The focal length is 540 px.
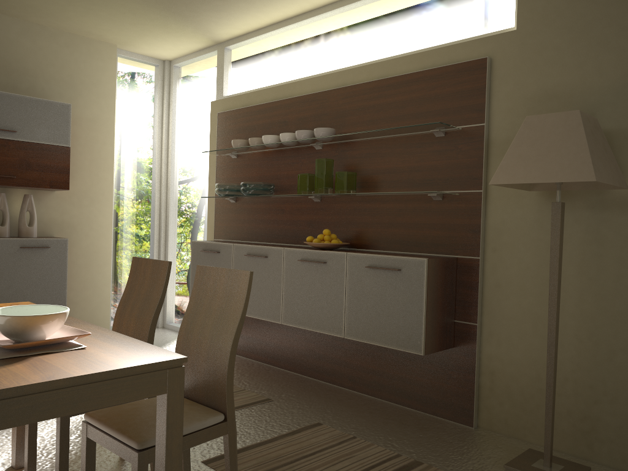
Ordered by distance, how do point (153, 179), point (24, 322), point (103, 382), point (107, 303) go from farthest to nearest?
point (153, 179), point (107, 303), point (24, 322), point (103, 382)

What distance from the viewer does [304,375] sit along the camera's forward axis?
4.35 meters

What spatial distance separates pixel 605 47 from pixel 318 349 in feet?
9.09

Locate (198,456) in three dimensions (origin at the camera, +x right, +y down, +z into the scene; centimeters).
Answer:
(-59, 114, 280)

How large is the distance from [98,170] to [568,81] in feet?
14.4

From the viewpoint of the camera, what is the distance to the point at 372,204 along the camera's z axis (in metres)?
3.88

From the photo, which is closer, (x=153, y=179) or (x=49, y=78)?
(x=49, y=78)

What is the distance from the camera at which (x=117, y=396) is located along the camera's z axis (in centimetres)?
152

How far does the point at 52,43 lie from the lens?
5140mm

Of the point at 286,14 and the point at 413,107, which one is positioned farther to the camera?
the point at 286,14

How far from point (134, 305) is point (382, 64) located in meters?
2.41

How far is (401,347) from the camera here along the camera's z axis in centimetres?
328

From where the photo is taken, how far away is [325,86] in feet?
14.0

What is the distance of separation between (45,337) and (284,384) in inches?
101

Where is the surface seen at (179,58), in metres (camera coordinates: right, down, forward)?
(-1.47, -1.94, 5.95)

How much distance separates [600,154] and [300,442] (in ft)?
6.99

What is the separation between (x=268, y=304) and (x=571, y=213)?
7.22 feet

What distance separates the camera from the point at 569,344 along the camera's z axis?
2.97 meters

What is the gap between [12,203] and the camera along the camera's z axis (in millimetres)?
4944

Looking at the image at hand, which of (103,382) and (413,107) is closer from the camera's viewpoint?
(103,382)

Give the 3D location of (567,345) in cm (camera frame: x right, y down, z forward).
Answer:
(139, 60, 298)

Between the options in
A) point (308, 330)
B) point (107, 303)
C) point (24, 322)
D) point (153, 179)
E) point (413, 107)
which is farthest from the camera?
point (153, 179)

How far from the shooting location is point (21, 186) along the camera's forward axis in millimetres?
4677
